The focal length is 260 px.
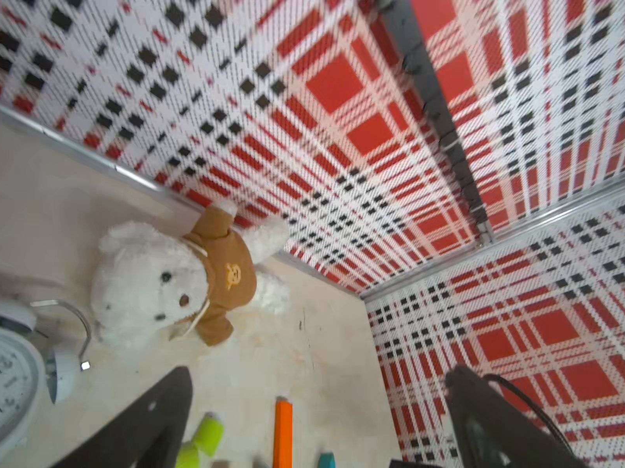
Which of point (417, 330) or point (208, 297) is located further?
point (417, 330)

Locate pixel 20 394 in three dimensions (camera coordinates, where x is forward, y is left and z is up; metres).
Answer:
(0.223, 0.240, -0.123)

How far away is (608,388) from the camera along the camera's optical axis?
55.3 centimetres

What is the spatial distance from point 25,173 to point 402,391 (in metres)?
0.94

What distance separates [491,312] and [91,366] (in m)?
0.88

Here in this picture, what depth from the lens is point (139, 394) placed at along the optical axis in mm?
320

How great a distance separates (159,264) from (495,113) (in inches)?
22.57

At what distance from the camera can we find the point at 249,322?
0.50m

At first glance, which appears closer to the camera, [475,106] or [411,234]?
[475,106]

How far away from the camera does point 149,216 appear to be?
42.8 centimetres

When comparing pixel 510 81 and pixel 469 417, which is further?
pixel 510 81

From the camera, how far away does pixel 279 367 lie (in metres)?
0.51

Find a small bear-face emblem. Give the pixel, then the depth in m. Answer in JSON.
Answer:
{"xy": [234, 275], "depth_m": 0.408}

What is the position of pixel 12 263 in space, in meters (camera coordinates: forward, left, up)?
(0.283, 0.315, -0.028)

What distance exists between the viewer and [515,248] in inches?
29.82

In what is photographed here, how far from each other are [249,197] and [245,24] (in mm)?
306

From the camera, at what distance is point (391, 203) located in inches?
25.00

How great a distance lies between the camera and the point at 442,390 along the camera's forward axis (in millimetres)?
739
